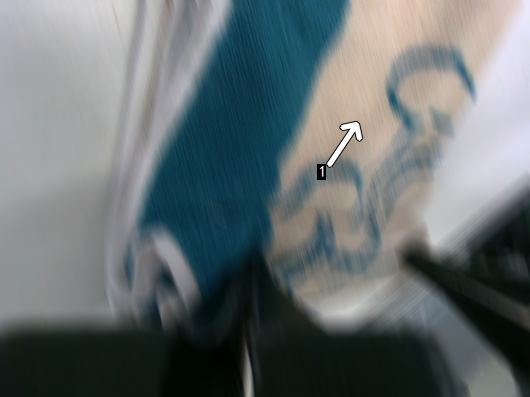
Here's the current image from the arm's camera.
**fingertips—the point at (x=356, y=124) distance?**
7 centimetres

